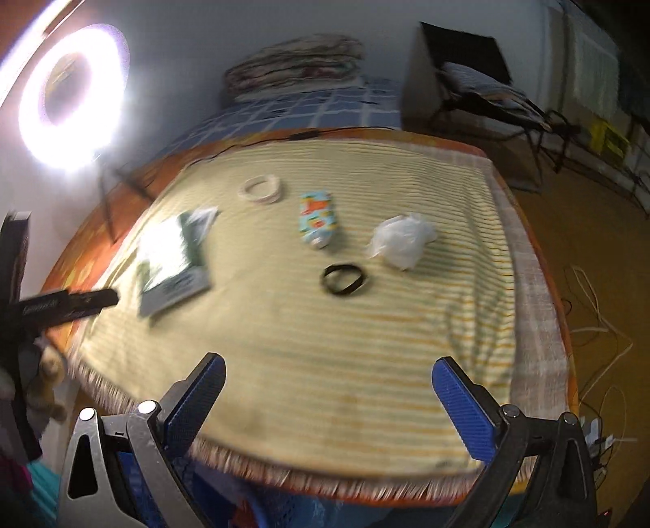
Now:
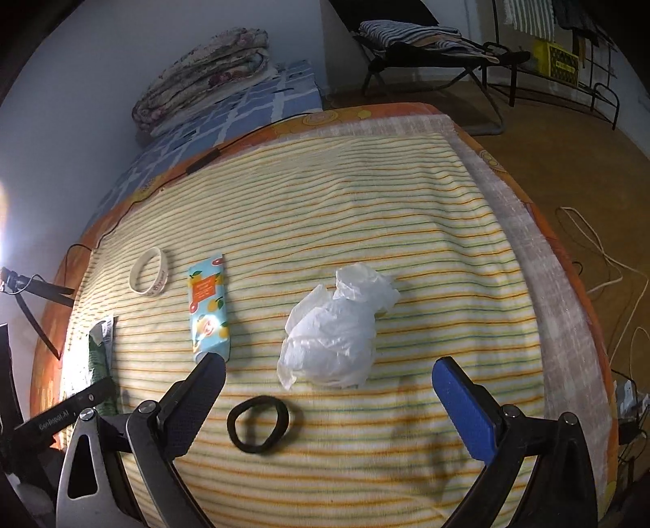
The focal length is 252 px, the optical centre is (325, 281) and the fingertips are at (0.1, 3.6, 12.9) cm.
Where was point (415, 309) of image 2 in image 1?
[444, 247]
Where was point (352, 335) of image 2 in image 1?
[415, 235]
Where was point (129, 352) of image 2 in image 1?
[230, 233]
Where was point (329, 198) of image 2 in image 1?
[404, 184]
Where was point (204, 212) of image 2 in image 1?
[313, 167]
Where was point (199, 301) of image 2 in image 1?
[313, 210]
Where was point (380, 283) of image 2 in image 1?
[428, 226]
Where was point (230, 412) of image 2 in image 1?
[324, 269]
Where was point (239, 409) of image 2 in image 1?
[332, 268]
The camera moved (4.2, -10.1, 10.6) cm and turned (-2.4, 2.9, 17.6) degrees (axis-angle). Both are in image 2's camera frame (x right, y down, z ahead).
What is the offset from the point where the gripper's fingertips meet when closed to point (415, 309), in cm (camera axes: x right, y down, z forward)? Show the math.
In image 1: (444, 247)
Lens distortion: too large to triangulate
Depth ≈ 14.9 cm
Right of the camera ≈ 5.6 cm
Down from the camera ≈ 1.7 cm
Offset = (right, down, depth) - fingertips = (5.6, 1.7, 14.9) - (0.1, 3.6, 12.9) = (5.5, -1.9, 2.0) cm
Would the fingertips close on that exact spot? no
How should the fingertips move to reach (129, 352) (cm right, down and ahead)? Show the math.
In image 1: (230, 233)
Lens distortion: too large to triangulate
Depth ≈ 18.3 cm
Right of the camera ≈ -19.2 cm
Down from the camera ≈ 6.9 cm
Offset = (right, down, depth) - fingertips = (-19.2, 6.9, 18.3) - (0.1, 3.6, 12.9) = (-19.3, 3.3, 5.4) cm
Would the fingertips close on that exact spot? no
